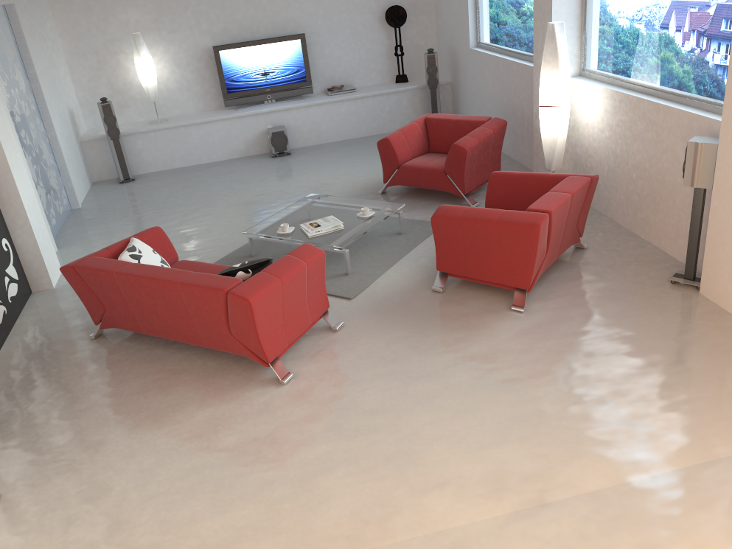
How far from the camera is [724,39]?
180 inches

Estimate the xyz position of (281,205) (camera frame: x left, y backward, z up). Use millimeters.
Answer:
(986, -7664, 813)

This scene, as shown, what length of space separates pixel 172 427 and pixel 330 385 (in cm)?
103

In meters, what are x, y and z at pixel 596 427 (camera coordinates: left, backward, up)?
(-1.30, -3.68, -0.86)

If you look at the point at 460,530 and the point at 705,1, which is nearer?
the point at 460,530

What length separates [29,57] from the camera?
7.63 m

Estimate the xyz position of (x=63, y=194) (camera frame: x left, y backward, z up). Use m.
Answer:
(3.80, -8.22, 1.00)

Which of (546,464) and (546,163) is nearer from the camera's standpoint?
(546,464)

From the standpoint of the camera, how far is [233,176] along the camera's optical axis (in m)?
8.95

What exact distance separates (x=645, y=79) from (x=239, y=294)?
389 centimetres

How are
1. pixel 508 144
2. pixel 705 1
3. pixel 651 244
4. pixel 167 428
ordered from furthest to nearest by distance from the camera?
pixel 508 144 > pixel 651 244 > pixel 705 1 > pixel 167 428

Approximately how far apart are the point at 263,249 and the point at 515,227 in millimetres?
2771

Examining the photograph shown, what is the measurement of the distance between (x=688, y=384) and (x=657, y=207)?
204cm

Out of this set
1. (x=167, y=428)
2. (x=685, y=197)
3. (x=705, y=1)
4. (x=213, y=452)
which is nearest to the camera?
(x=213, y=452)

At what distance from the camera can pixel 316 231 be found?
5.94m

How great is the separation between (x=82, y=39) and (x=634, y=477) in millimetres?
9119

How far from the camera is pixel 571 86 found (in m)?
6.50

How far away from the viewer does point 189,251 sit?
670 centimetres

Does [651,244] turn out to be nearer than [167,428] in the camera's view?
No

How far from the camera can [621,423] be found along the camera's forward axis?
12.1 feet

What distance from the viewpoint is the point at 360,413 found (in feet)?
13.2

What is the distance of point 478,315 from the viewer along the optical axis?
4919 mm

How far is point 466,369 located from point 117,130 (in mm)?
6715
